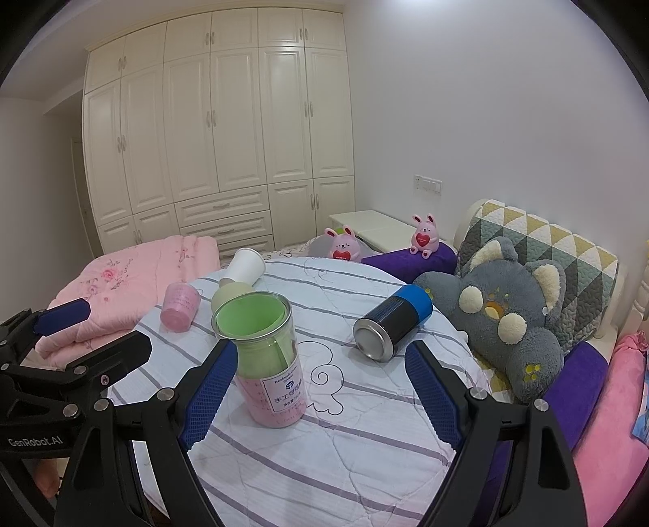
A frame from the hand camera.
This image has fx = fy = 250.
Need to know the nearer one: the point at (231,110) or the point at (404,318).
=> the point at (404,318)
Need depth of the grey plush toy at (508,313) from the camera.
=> 58.1 cm
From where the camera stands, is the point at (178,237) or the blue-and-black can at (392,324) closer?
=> the blue-and-black can at (392,324)
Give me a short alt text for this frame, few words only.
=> Gripper over cups in a bedroom
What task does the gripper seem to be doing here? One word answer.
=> Stacking
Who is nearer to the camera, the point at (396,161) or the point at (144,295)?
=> the point at (144,295)
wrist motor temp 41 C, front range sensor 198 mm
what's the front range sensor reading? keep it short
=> 198 mm
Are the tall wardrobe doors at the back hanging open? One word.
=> No
